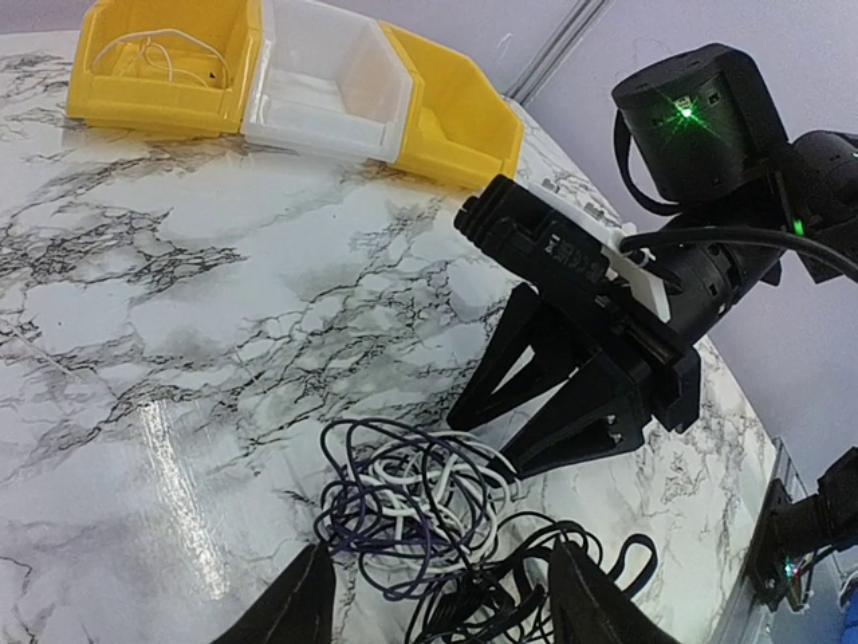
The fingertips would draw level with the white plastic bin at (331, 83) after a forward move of 408 millimetres.
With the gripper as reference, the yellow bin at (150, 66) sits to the left.
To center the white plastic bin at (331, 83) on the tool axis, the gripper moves 109 millimetres to the left and 146 millimetres up.
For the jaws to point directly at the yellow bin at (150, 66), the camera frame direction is up.
